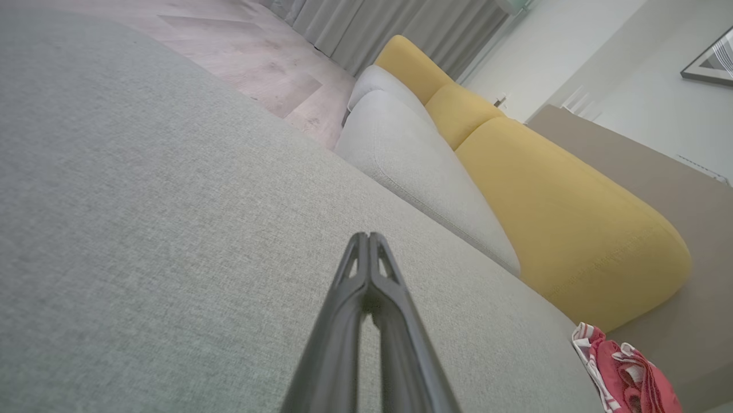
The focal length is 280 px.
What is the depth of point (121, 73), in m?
0.24
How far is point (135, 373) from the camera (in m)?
0.11
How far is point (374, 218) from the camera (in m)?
0.32
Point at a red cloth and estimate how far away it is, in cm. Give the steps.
Location: (634, 388)
Opposite edges: (596, 384), (646, 360)
Size in the image = sqrt((646 - 596)^2 + (384 - 360)^2) = 55 px
Physical size ≈ 7.8 cm
Depth = focal length * physical size / size in the image = 280 * 7.8 / 55 = 39.7 cm
